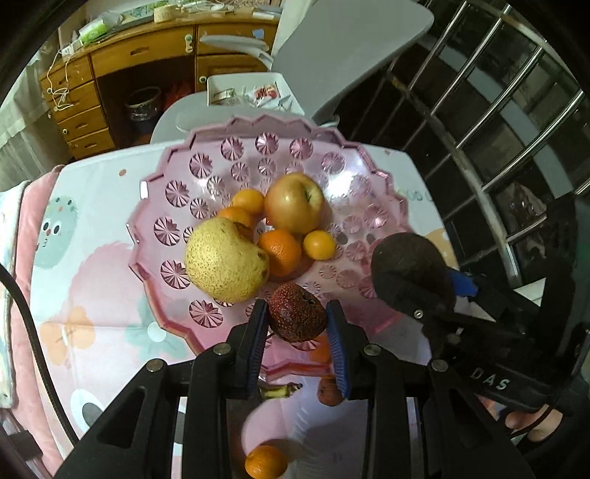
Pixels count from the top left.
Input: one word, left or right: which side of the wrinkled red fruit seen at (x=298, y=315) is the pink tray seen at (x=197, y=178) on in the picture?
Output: left
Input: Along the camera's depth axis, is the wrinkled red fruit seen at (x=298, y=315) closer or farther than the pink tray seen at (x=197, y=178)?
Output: closer
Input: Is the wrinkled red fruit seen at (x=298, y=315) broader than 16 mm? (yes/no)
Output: yes
